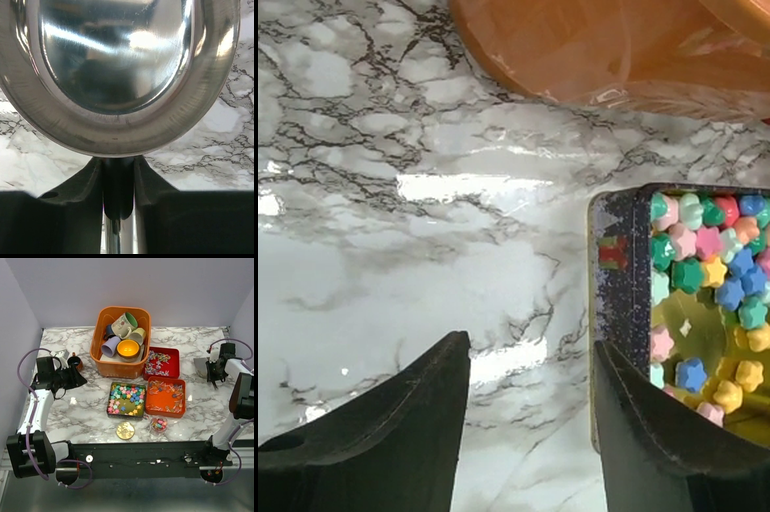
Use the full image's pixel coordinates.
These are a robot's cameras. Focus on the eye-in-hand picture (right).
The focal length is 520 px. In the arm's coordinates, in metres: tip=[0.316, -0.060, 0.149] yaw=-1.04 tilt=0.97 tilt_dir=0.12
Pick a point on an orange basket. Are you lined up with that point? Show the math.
Orange basket: at (652, 33)
Going straight down, the gripper lands at: (408, 320)
Gap right in the picture: about 0.049 m
Gap up in the picture: about 0.105 m
Picture right, in the arm's axes = (cos(yaw), sin(yaw)) = (cos(-1.04), sin(-1.04)) = (0.506, -0.862)
Picture up, in the arm's axes = (-sin(yaw), cos(yaw)) = (0.862, 0.506)
Move = gap right * picture right + gap up * picture up = 0.049 * (0.506, -0.862) + 0.105 * (0.862, 0.506) = (0.115, 0.011) m
Target = tip + move = (0.316, -0.060) + (0.115, 0.011) = (0.431, -0.049) m
Distance to move = sqrt(0.115^2 + 0.011^2) = 0.116 m
Lined up (within 0.02 m)? 0.116 >= 0.02, so no
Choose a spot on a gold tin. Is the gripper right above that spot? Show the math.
Gold tin: at (625, 268)
Going straight down, the gripper lands at: (408, 320)
Gap right in the picture: about 0.111 m
Gap up in the picture: about 0.027 m
Picture right, in the arm's axes = (cos(yaw), sin(yaw)) = (cos(-1.04), sin(-1.04)) = (0.506, -0.862)
Picture up, in the arm's axes = (-sin(yaw), cos(yaw)) = (0.862, 0.506)
Move = gap right * picture right + gap up * picture up = 0.111 * (0.506, -0.862) + 0.027 * (0.862, 0.506) = (0.079, -0.082) m
Target = tip + move = (0.316, -0.060) + (0.079, -0.082) = (0.395, -0.142) m
Distance to move = sqrt(0.079^2 + (-0.082)^2) = 0.114 m
Lined up (within 0.02 m)? 0.114 >= 0.02, so no
